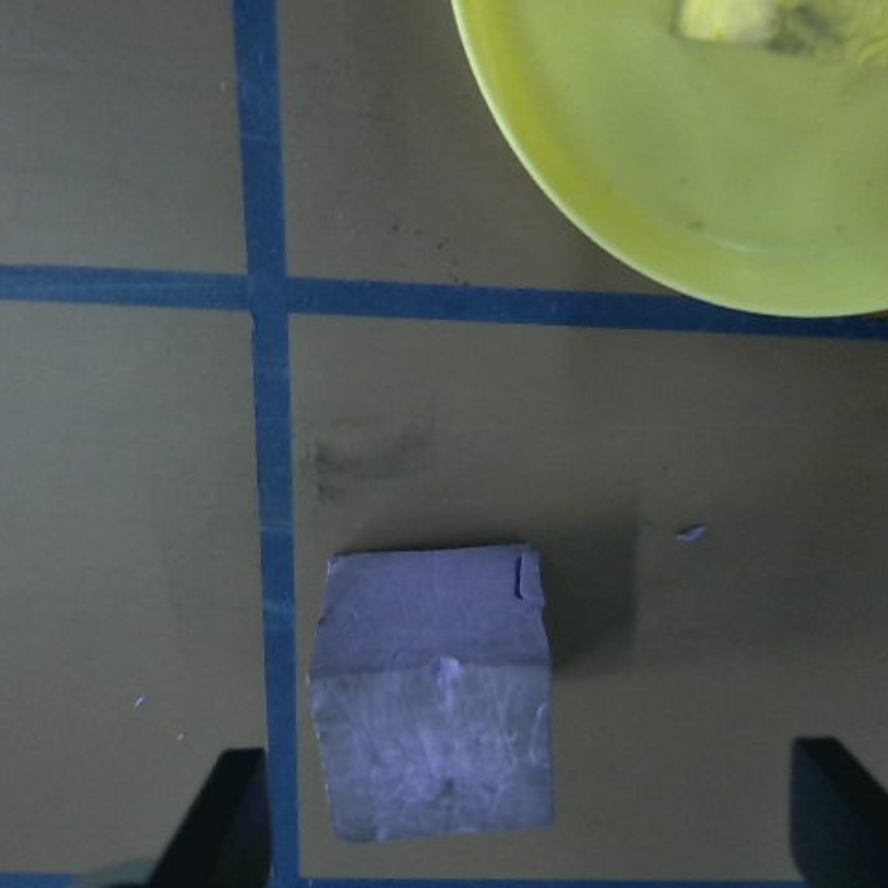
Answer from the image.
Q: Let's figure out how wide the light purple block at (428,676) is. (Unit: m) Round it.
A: about 0.06 m
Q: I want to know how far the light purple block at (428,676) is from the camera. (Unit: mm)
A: about 213 mm
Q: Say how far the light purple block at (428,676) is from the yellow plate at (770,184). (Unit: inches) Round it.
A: about 6 in
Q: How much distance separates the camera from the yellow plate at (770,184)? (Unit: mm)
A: about 212 mm
